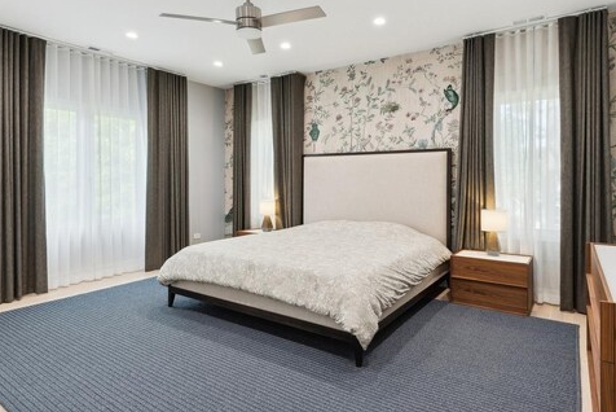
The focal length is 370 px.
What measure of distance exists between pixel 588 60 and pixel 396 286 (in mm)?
2673

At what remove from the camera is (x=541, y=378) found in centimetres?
233

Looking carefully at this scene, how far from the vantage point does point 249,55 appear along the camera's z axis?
4.51 m

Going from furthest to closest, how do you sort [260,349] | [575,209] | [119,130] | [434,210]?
[119,130]
[434,210]
[575,209]
[260,349]

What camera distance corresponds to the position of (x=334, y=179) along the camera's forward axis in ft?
16.0

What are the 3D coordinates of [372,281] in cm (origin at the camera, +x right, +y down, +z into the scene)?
(45, 52, 264)

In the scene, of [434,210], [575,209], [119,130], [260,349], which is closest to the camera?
[260,349]

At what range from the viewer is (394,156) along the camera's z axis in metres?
4.38

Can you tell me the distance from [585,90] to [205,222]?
205 inches

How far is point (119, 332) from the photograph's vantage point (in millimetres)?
3109

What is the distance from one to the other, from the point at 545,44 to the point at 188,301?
4.38m

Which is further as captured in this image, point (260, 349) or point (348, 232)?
point (348, 232)

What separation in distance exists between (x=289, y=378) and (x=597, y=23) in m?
3.86

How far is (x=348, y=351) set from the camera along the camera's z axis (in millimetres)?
2737

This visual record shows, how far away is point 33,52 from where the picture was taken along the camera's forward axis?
12.9 ft

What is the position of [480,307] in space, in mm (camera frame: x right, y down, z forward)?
(1628, 946, 3571)

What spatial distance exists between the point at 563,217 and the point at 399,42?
2.42 m

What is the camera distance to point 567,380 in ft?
7.58

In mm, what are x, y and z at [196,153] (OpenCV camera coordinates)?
(-1762, -839, 5893)

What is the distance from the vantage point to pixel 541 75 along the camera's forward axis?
3568 mm

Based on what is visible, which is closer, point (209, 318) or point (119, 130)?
point (209, 318)

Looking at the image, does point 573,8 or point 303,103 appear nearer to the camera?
point 573,8

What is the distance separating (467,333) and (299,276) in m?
1.43
